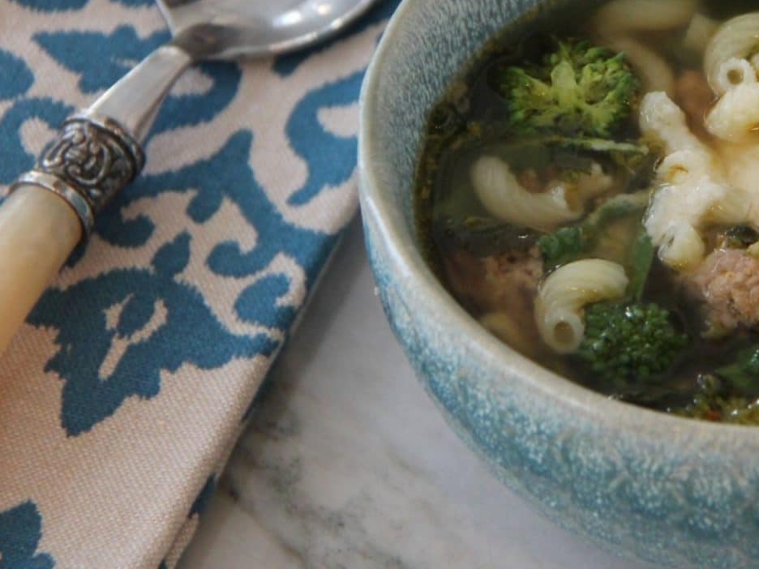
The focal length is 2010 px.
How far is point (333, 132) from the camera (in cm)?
39.4
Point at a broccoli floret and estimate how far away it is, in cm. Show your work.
Pixel: (570, 90)
Opposite edges: (502, 95), (639, 84)
Apparent size = sqrt((639 - 502)**2 + (95 - 84)**2) = 137 px
Actual size ~ 2.4 cm
Depth = focal length * actual size / apparent size = 2010 * 2.4 / 137 = 35.2 cm
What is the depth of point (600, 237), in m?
0.339
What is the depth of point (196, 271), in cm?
36.8
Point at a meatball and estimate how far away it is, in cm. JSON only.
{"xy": [757, 283], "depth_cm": 31.9}
